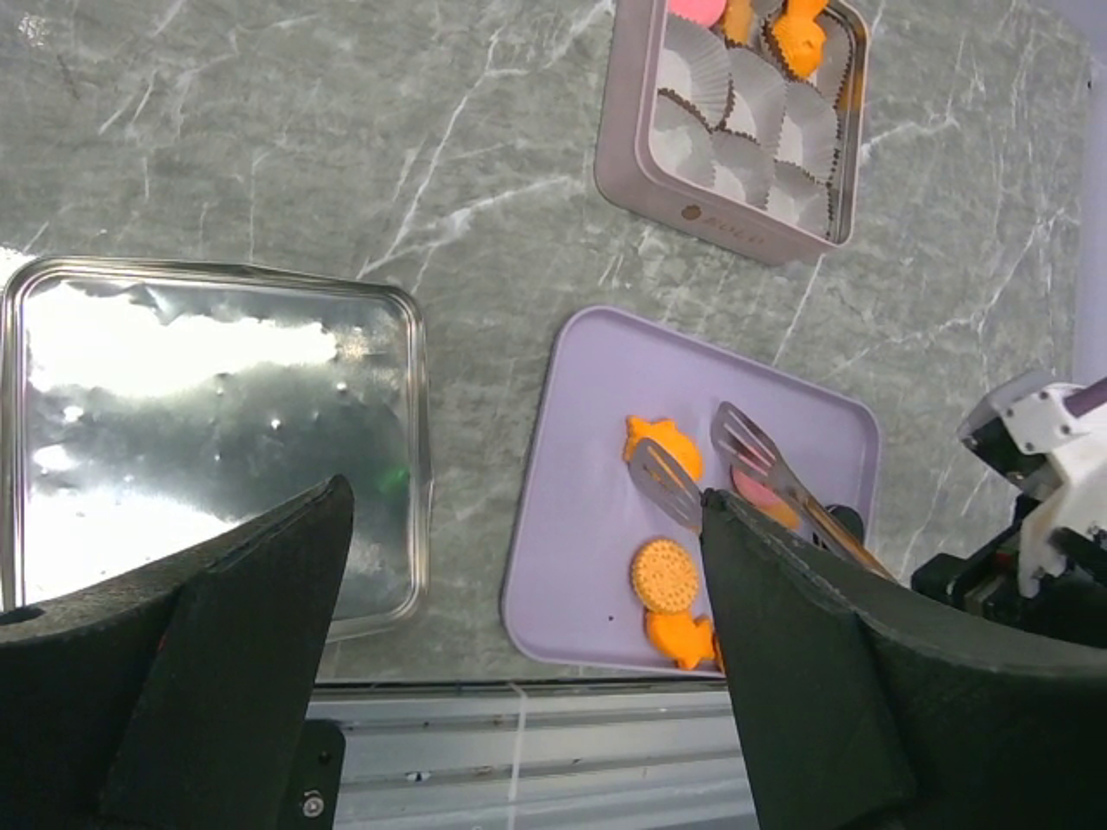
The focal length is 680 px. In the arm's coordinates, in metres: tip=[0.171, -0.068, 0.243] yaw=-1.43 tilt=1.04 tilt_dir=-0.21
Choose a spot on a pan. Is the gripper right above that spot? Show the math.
Pan: at (191, 433)
Spot straight below the gripper: (318, 474)
Offset right in the image ≈ -0.060 m
Offset up in the image ≈ 0.021 m
Image right, in the arm's axes = (cos(yaw), sin(yaw)) = (cos(-1.43), sin(-1.43)) = (0.140, -0.990)
Image up, in the arm's axes = (-sin(yaw), cos(yaw)) = (0.990, 0.140)
Move = offset right * image right + offset up * image up = -0.060 * (0.140, -0.990) + 0.021 * (0.990, 0.140) = (0.012, 0.062) m
New position = tip + move = (0.171, -0.068) + (0.012, 0.062) = (0.183, -0.006) m
Length of the move = sqrt(0.012^2 + 0.062^2) = 0.063 m
Lined up (within 0.02 m)? 0.063 >= 0.02, so no
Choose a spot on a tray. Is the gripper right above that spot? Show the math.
Tray: at (580, 433)
Spot straight below the gripper: (318, 474)
Offset right in the image ≈ 0.157 m
Offset up in the image ≈ 0.026 m
Image right, in the arm's axes = (cos(yaw), sin(yaw)) = (cos(-1.43), sin(-1.43)) = (0.140, -0.990)
Image up, in the arm's axes = (-sin(yaw), cos(yaw)) = (0.990, 0.140)
Move = offset right * image right + offset up * image up = 0.157 * (0.140, -0.990) + 0.026 * (0.990, 0.140) = (0.048, -0.152) m
New position = tip + move = (0.171, -0.068) + (0.048, -0.152) = (0.219, -0.220) m
Length of the move = sqrt(0.048^2 + (-0.152)^2) = 0.159 m
Lined up (within 0.02 m)? 0.159 >= 0.02, so no
